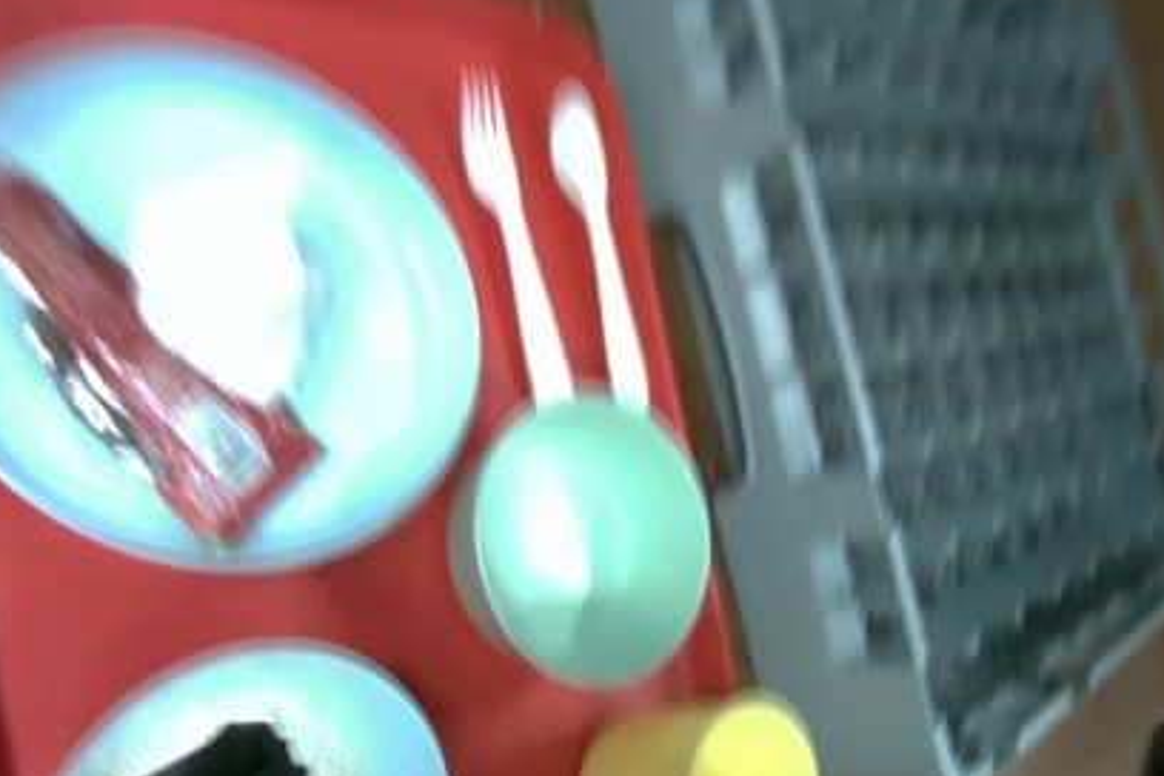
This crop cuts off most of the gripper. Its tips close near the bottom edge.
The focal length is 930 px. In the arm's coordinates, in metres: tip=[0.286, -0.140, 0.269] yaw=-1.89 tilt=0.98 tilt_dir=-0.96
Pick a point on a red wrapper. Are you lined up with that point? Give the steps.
Red wrapper: pixel (235, 449)
Where the gripper would land if lowered vertically: (135, 715)
Gap right in the picture ≈ 0.016 m
Gap up in the picture ≈ 0.089 m
Picture right, in the arm's axes = (cos(yaw), sin(yaw)) = (cos(-1.89), sin(-1.89)) = (-0.314, -0.949)
Picture up, in the arm's axes = (-sin(yaw), cos(yaw)) = (0.949, -0.314)
Move = gap right · picture right + gap up · picture up = 0.016 · (-0.314, -0.949) + 0.089 · (0.949, -0.314) = (0.079, -0.043) m
Target = tip + move = (0.286, -0.140) + (0.079, -0.043) = (0.365, -0.183) m
Length of the move = √(0.079² + (-0.043)²) = 0.090 m
Lined up (within 0.02 m)? 0.090 ≥ 0.02, so no
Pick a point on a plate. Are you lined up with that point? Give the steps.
Plate: pixel (112, 109)
Where the gripper would land if lowered vertically: (135, 715)
Gap right in the picture ≈ -0.040 m
Gap up in the picture ≈ 0.200 m
Picture right, in the arm's axes = (cos(yaw), sin(yaw)) = (cos(-1.89), sin(-1.89)) = (-0.314, -0.949)
Picture up, in the arm's axes = (-sin(yaw), cos(yaw)) = (0.949, -0.314)
Move = gap right · picture right + gap up · picture up = -0.040 · (-0.314, -0.949) + 0.200 · (0.949, -0.314) = (0.202, -0.025) m
Target = tip + move = (0.286, -0.140) + (0.202, -0.025) = (0.488, -0.165) m
Length of the move = √(0.202² + (-0.025)²) = 0.204 m
Lined up (within 0.02 m)? 0.204 ≥ 0.02, so no
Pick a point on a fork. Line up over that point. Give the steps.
Fork: pixel (494, 178)
Where the gripper would land if lowered vertically: (135, 715)
Gap right in the picture ≈ 0.106 m
Gap up in the picture ≈ 0.234 m
Picture right, in the arm's axes = (cos(yaw), sin(yaw)) = (cos(-1.89), sin(-1.89)) = (-0.314, -0.949)
Picture up, in the arm's axes = (-sin(yaw), cos(yaw)) = (0.949, -0.314)
Move = gap right · picture right + gap up · picture up = 0.106 · (-0.314, -0.949) + 0.234 · (0.949, -0.314) = (0.189, -0.174) m
Target = tip + move = (0.286, -0.140) + (0.189, -0.174) = (0.475, -0.314) m
Length of the move = √(0.189² + (-0.174)²) = 0.257 m
Lined up to begin with (within 0.02 m)? 0.257 ≥ 0.02, so no
